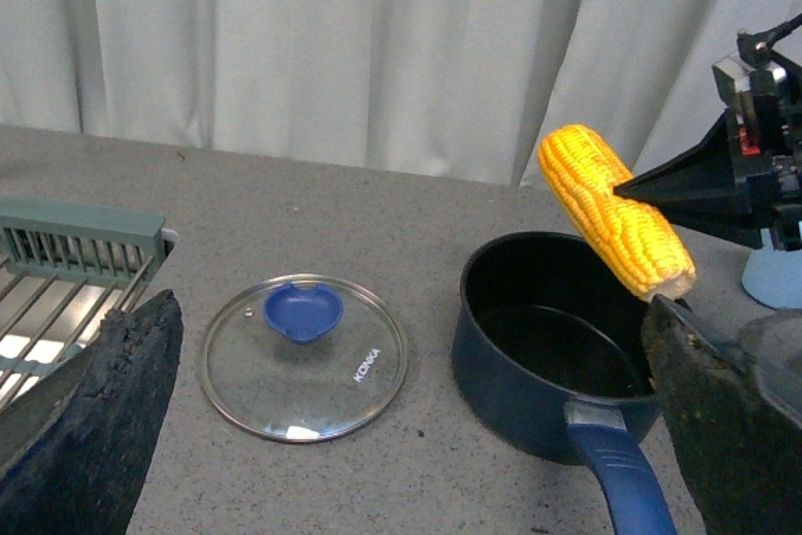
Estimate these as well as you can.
Q1. Would the corn go between two walls 5 cm apart?
A1. Yes

Q2. From where this photo was taken, how far away is the corn? (Unit: cm) Tell me briefly.
A2. Its depth is about 29.9 cm.

Q3. How far does the corn extend at its longest? (Unit: cm) Tell me briefly.
A3. Probably 12.5 cm.

